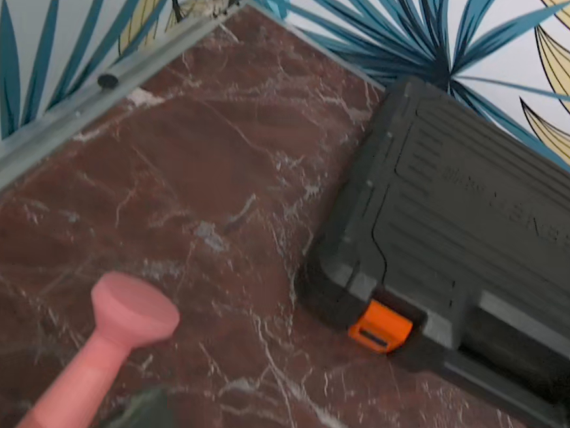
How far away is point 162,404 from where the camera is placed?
0.350 ft

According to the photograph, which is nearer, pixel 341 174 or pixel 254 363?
pixel 254 363

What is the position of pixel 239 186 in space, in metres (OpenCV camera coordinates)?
(-0.038, -0.026, 0.431)

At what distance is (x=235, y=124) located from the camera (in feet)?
1.53

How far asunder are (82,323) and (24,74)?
21.3cm

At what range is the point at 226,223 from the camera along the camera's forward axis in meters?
0.41

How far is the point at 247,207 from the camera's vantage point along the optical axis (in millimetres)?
423

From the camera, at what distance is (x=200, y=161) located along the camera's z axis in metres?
0.43

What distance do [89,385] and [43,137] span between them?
29.1 centimetres

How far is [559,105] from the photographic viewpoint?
48.7 centimetres

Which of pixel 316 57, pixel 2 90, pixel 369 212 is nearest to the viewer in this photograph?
pixel 369 212

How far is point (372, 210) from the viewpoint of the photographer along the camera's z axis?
1.171 ft

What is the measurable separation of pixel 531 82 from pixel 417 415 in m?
0.38

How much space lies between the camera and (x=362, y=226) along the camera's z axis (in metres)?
0.35

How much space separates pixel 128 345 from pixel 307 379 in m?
0.17

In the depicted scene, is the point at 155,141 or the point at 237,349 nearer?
the point at 237,349

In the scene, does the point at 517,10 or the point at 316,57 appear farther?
the point at 316,57

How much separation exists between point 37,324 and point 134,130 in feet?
0.55

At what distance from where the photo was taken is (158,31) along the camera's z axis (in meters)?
0.56

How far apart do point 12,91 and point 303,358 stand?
0.32 m

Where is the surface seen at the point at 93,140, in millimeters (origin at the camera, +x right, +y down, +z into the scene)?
(-158, -62, 417)

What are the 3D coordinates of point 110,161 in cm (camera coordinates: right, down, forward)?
(-14.1, -4.5, 41.1)

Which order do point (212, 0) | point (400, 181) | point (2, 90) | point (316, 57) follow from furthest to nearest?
point (212, 0) > point (316, 57) > point (2, 90) > point (400, 181)
